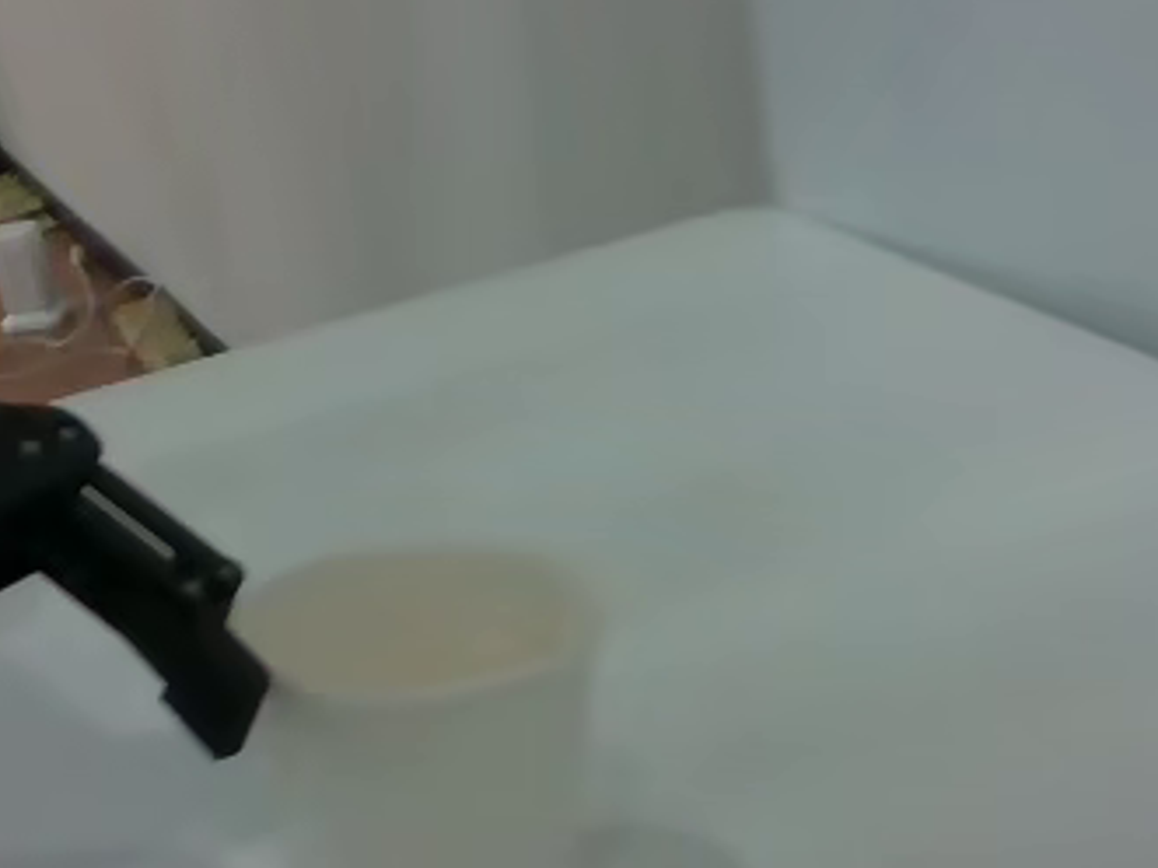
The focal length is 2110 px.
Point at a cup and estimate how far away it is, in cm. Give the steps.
Location: (428, 701)
Edges: (300, 818), (587, 754)
Apparent size = √((587 − 300)² + (818 − 754)²) = 294 px
Actual size ≈ 5.6 cm
Depth = focal length × actual size / apparent size = 2110 × 5.6 / 294 = 40.2 cm
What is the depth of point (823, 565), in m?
0.569
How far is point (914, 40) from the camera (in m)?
0.732
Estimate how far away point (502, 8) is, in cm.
125.5
